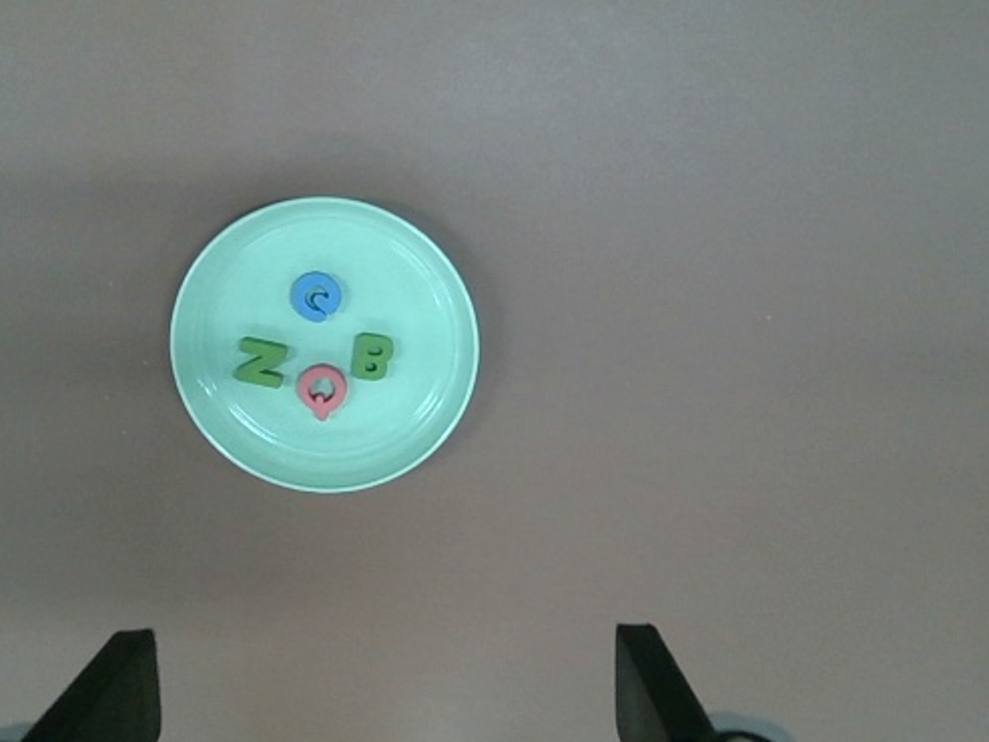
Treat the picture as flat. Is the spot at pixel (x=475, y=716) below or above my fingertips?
Below
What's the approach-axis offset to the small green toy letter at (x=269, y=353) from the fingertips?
35.7 centimetres
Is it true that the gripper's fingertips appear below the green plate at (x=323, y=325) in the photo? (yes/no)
Yes
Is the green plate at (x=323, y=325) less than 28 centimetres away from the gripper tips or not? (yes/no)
No
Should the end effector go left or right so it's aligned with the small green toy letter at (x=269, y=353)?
Left
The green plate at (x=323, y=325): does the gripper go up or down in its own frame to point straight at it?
Up
